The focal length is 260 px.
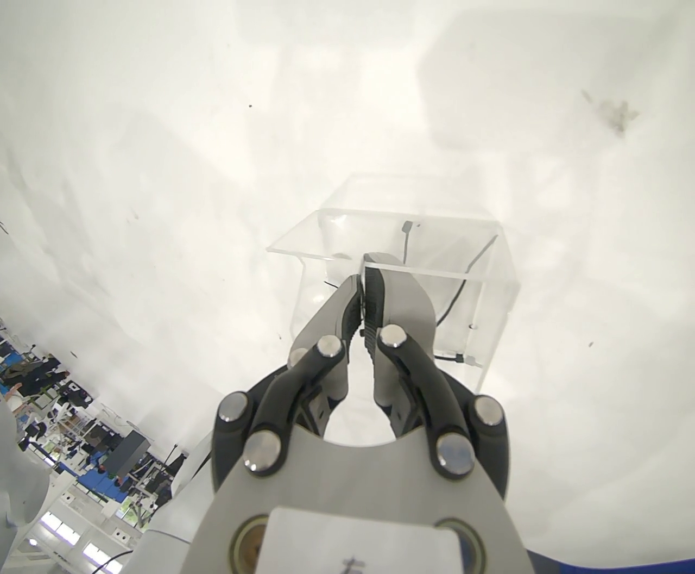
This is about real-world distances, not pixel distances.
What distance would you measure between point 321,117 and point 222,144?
5.9cm

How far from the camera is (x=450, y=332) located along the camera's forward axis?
0.150m

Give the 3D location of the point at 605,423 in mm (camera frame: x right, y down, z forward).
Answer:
(155, 94, 153)

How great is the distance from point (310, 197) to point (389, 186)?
0.041m

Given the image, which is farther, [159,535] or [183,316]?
[159,535]

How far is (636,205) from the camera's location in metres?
0.090

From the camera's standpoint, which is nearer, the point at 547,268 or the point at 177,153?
the point at 547,268

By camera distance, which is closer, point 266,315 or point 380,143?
point 380,143

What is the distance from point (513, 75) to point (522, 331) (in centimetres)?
11.4

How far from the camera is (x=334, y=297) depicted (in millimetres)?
112

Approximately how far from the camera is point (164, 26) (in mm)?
106

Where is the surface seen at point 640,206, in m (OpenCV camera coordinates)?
(0.103, -0.024, 0.089)

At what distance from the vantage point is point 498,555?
0.140ft

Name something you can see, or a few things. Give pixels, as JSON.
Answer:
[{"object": "clear box", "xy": [491, 305]}]

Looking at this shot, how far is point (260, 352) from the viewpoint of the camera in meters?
0.234

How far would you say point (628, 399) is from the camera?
0.453ft

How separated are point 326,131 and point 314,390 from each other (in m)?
0.102

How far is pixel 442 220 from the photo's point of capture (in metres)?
0.116
